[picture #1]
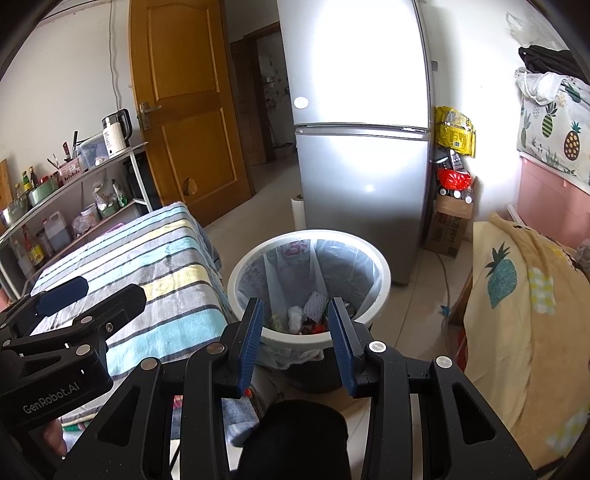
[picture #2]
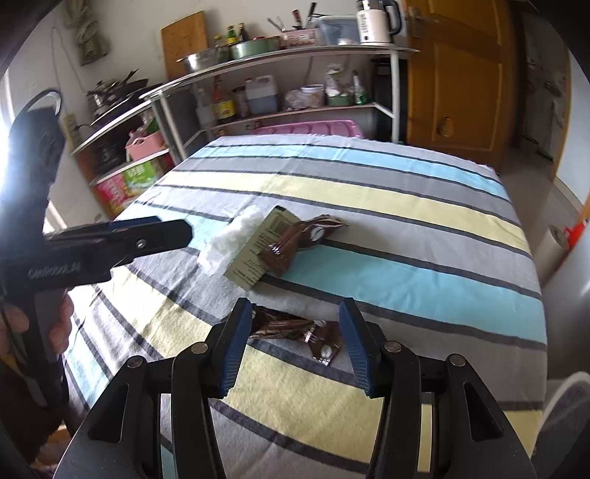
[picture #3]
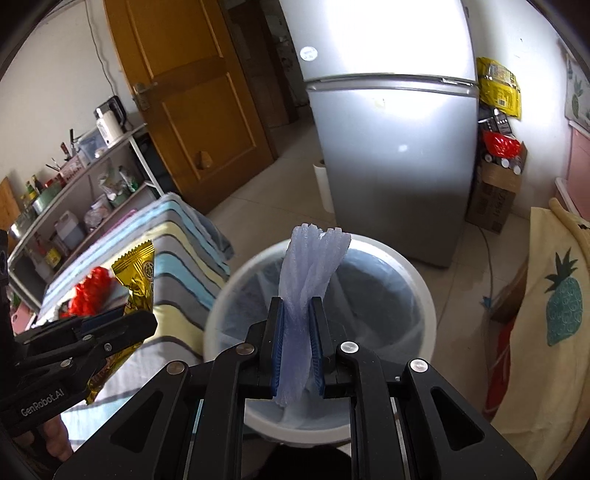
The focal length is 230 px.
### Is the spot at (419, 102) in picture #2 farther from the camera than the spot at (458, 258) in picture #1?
No.

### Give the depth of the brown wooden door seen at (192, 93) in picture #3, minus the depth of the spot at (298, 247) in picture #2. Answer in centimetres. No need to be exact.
85 centimetres.

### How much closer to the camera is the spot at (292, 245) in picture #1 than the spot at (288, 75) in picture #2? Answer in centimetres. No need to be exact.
58 centimetres.

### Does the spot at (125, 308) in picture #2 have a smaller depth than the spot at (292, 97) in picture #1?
Yes.

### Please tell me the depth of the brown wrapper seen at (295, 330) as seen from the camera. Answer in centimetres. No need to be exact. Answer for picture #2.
Around 13 centimetres.

